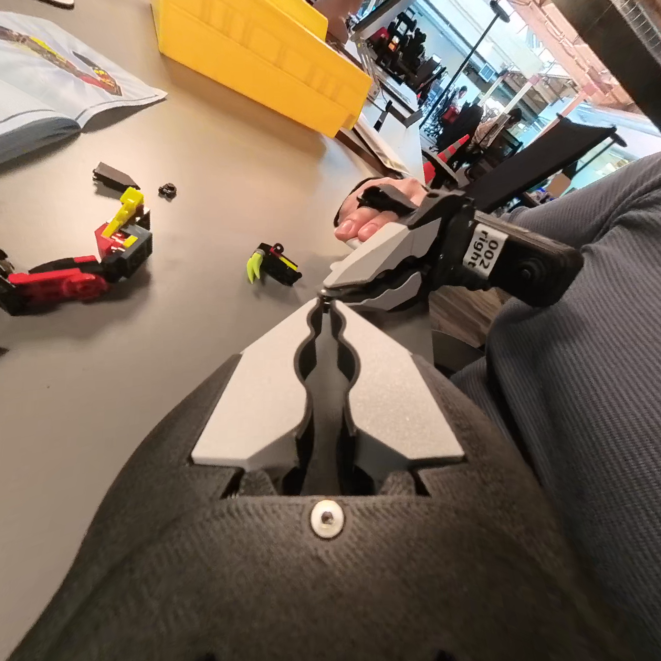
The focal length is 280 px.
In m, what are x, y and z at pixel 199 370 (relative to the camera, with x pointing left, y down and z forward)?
(0.070, 0.021, 0.149)

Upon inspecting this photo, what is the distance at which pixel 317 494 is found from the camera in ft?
0.477

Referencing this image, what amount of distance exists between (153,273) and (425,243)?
0.178m

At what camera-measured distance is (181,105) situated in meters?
0.295

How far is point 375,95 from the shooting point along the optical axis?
3.237 feet

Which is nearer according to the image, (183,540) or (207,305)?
(183,540)

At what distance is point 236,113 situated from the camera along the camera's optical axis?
35.6 centimetres

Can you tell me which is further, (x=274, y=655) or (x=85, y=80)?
(x=85, y=80)

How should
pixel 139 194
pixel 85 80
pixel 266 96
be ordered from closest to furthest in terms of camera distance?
1. pixel 139 194
2. pixel 85 80
3. pixel 266 96

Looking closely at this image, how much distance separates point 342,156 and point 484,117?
4.950 m

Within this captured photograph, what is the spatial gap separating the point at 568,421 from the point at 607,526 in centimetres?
5.7

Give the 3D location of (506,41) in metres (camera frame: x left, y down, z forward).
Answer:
(-2.825, -4.623, 4.441)

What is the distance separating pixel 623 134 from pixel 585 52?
1409mm

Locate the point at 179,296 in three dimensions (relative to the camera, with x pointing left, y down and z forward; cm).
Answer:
(9.1, -2.0, 16.7)

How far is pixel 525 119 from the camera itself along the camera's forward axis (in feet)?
15.635

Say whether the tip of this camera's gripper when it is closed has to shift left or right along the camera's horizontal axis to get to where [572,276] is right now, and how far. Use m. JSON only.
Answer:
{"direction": "right", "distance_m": 0.166}

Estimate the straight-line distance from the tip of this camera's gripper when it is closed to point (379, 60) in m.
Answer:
2.675

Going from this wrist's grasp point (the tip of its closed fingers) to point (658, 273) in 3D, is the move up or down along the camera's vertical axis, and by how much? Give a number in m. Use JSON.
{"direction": "up", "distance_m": 0.024}

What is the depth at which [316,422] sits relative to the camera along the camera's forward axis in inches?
6.67

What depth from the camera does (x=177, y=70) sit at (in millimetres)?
336

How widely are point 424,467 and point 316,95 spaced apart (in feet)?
1.741

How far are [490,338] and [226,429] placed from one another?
0.922 feet

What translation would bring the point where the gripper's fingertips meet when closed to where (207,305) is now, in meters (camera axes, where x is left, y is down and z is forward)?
(0.078, -0.001, 0.023)

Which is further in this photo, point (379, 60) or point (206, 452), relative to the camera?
point (379, 60)

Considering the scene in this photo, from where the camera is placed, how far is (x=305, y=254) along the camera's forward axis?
0.263 m

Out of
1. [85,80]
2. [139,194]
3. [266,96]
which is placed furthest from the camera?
[266,96]

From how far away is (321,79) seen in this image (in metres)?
0.404
